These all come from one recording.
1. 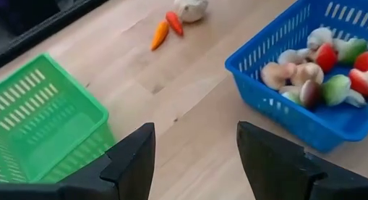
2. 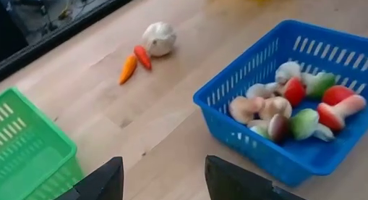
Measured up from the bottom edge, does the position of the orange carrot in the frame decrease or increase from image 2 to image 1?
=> increase
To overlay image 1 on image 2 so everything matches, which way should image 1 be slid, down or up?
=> down
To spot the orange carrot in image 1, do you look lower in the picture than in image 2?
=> no
